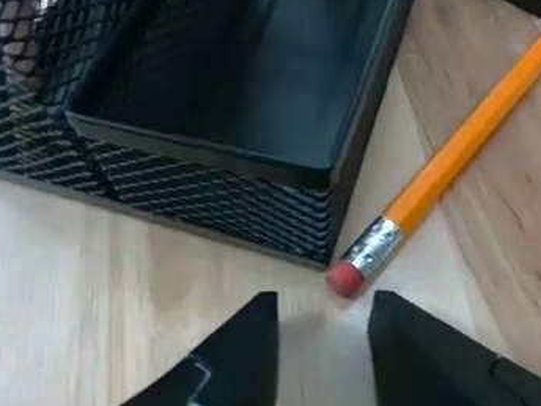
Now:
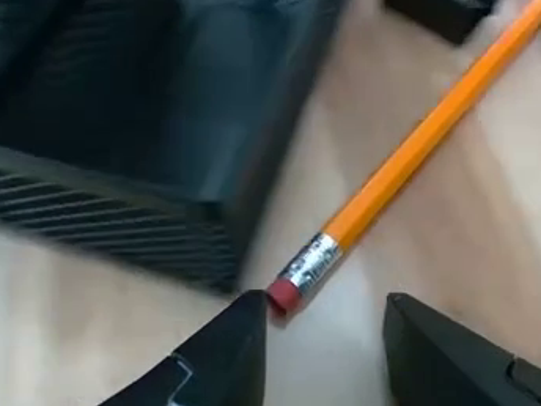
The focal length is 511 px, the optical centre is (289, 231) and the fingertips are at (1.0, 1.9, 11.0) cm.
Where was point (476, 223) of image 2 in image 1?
out of view
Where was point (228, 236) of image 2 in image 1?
[327, 203]
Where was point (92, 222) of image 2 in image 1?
[194, 194]
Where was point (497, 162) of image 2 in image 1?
out of view
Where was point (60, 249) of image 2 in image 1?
[158, 223]
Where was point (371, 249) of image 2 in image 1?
[453, 212]
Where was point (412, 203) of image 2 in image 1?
[491, 165]
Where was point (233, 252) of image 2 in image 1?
[328, 220]
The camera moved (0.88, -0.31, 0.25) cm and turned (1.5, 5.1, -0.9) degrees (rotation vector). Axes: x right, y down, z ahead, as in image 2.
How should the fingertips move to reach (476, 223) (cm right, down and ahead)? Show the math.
Same point in image 1: out of view, so can't triangulate
Depth by eye ~ 11.9 cm
Right of the camera = (x - centre x) * depth / focal length = (476 - 289) * 11.9 / 511 = 4.4 cm
Down from the camera = (y - centre y) * depth / focal length = (223 - 231) * 11.9 / 511 = -0.2 cm
Offset = (right, down, depth) - fingertips = (4.4, -0.2, 11.9) - (1.0, 1.9, 11.0) = (3.4, -2.1, 0.9) cm
Between the fingers? no
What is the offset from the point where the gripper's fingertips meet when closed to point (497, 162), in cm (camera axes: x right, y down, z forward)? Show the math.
Same point in image 1: out of view, so can't triangulate
Depth by eye ~ 12.8 cm
Right of the camera = (x - centre x) * depth / focal length = (497 - 289) * 12.8 / 511 = 5.2 cm
Down from the camera = (y - centre y) * depth / focal length = (162 - 231) * 12.8 / 511 = -1.7 cm
Offset = (right, down, depth) - fingertips = (5.2, -1.7, 12.8) - (1.0, 1.9, 11.0) = (4.2, -3.6, 1.8) cm
Between the fingers? no
